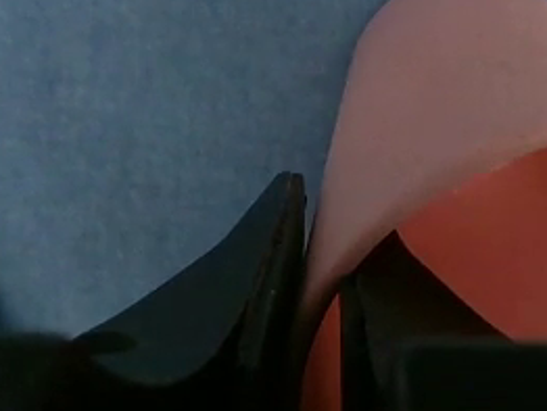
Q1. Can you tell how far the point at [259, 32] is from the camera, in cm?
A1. Roughly 22.2 cm from the viewpoint.

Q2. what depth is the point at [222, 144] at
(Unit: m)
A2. Somewhere near 0.231 m.

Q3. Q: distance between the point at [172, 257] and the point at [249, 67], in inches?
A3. That's roughly 2.3 in.

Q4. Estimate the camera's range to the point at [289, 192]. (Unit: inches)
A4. I'd estimate 5.2 in.

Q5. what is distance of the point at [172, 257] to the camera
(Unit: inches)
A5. It's 9.4 in away.

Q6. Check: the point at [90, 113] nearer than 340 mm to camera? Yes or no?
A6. Yes

